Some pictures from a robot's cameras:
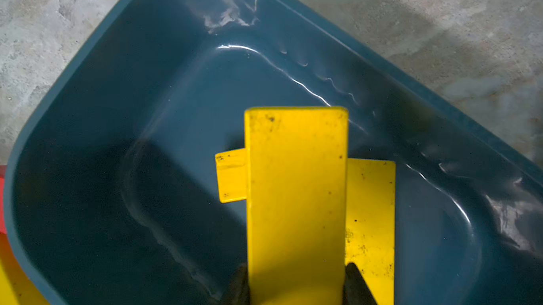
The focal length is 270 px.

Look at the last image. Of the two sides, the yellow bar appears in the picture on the right.
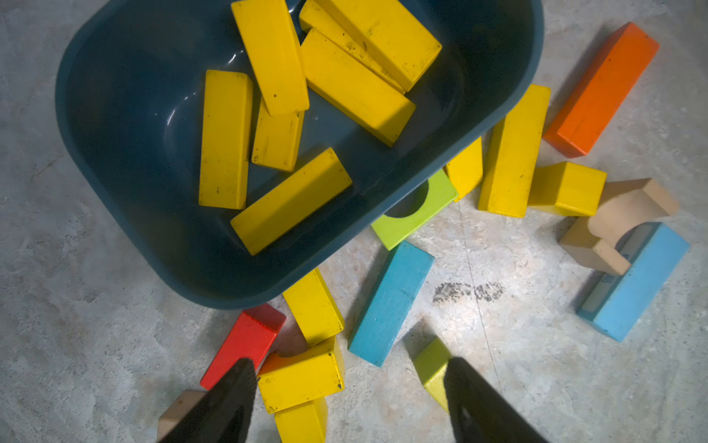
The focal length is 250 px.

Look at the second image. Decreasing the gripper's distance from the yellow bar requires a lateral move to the left.
